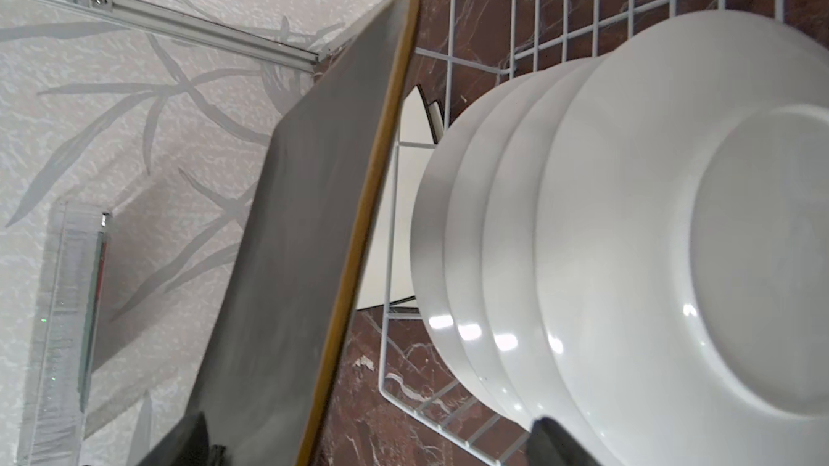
Which border of the image, right or left, is nearer to the plate seen at (x=732, y=251)?
Answer: right
If you swept your gaze across the photo from one side edge to the other, which edge, right or left, should you start from to reach the plate seen at (x=732, y=251) as early as possible?
Answer: right
